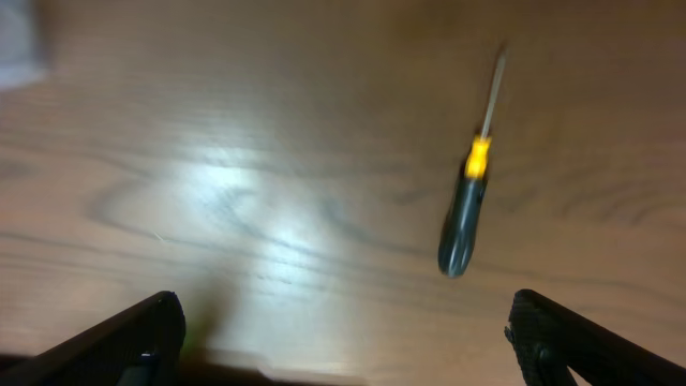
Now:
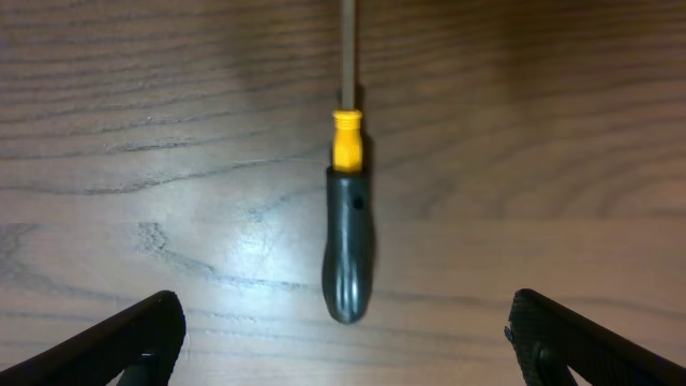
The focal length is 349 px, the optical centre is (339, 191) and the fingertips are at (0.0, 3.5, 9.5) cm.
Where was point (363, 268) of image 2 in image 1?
[471, 243]
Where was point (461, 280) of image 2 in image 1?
[528, 259]
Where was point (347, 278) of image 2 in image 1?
[460, 248]
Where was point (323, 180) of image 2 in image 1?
[451, 182]
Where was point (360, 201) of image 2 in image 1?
[479, 198]
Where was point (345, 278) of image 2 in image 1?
[459, 248]
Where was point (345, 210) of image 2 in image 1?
[467, 203]
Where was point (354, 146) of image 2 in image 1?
[482, 163]
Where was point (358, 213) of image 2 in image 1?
[477, 206]
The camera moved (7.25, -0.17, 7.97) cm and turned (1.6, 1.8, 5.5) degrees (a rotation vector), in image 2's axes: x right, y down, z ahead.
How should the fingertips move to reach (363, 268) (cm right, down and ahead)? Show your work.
In image 1: (471, 243)
Lens distortion: small
Without the rotation = (471, 243) rotated by (-1.6, -1.8, -5.5) degrees = (464, 240)
Disparity in x = 464 - 363 = 101 px
Pixels from centre = 464 - 339 = 125 px
Depth = (focal length * move right - pixels from centre * move ahead) / disparity = (349 * 7.25 - 125 * 7.97) / 101 = (2530.25 - 996.25) / 101 = 1534 / 101 = 15.2 cm
Right of the camera = (x - centre x) * depth / focal length = (363 - 339) * 15.2 / 349 = 1.0 cm
Down from the camera = (y - centre y) * depth / focal length = (268 - 191) * 15.2 / 349 = 3.4 cm
Offset = (right, down, depth) - fingertips = (1.0, 3.4, 15.2) - (0.0, 3.5, 9.5) = (1.0, -0.1, 5.7) cm
Is that point where the fingertips would close? no
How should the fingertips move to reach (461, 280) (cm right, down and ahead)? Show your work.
In image 1: (528, 259)
Lens distortion: small
Without the rotation = (528, 259) rotated by (-1.6, -1.8, -5.5) degrees = (521, 250)
Disparity in x = 521 - 461 = 60 px
Pixels from centre = 521 - 339 = 182 px
Depth = (focal length * move right - pixels from centre * move ahead) / disparity = (349 * 7.25 - 182 * 7.97) / 60 = (2530.25 - 1450.54) / 60 = 1079.71 / 60 = 18.0 cm
Right of the camera = (x - centre x) * depth / focal length = (461 - 339) * 18.0 / 349 = 6.3 cm
Down from the camera = (y - centre y) * depth / focal length = (280 - 191) * 18.0 / 349 = 4.6 cm
Offset = (right, down, depth) - fingertips = (6.3, 4.6, 18.0) - (0.0, 3.5, 9.5) = (6.3, 1.1, 8.5) cm
Is that point where the fingertips would close? no
